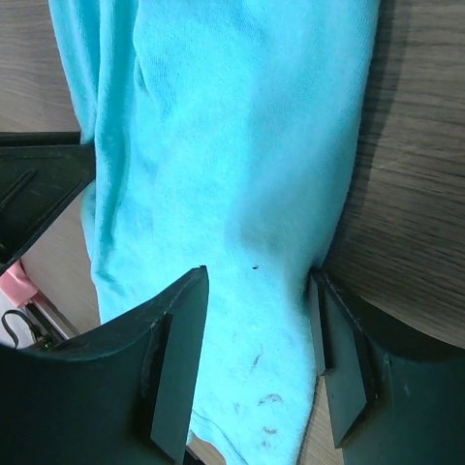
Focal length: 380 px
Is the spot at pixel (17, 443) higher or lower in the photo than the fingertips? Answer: lower
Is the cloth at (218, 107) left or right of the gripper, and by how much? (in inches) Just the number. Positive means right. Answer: -0.6
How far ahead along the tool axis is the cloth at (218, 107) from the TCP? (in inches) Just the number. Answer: 2.1
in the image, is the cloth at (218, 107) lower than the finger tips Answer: no
